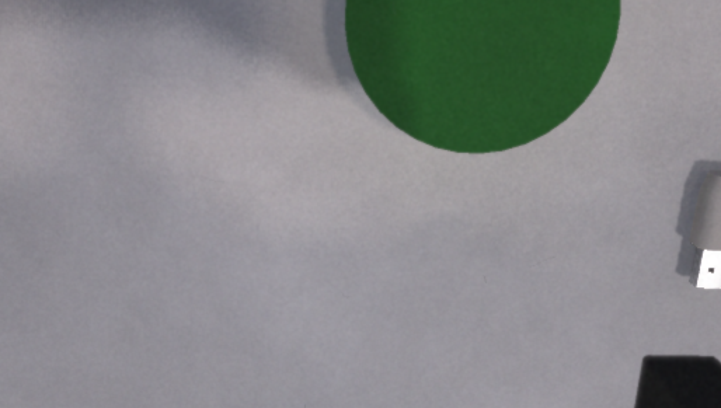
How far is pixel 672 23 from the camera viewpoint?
0.603ft

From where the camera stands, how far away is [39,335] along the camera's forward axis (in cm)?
21.0

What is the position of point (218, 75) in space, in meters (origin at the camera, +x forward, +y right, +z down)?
(0.188, -0.038, -0.035)

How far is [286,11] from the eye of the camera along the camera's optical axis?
0.600 ft

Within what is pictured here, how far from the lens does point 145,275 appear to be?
0.671 feet

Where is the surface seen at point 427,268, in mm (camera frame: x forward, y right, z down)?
(204, 19, 19)

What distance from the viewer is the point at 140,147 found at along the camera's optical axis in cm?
19.3

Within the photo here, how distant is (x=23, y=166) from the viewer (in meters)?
0.195

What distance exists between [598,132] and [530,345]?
6.7cm

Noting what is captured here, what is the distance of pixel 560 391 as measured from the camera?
0.216 metres

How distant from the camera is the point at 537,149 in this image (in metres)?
0.194

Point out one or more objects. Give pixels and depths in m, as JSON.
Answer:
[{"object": "cylinder", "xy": [483, 11], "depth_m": 0.153}]
